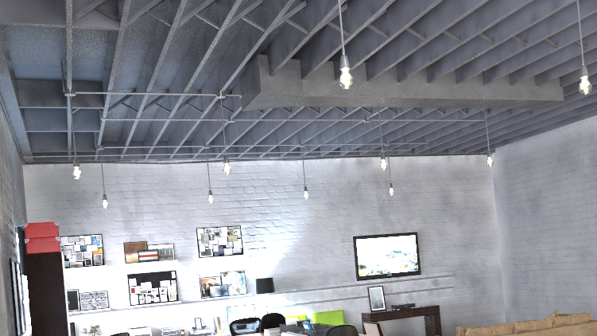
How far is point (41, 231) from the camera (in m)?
5.960
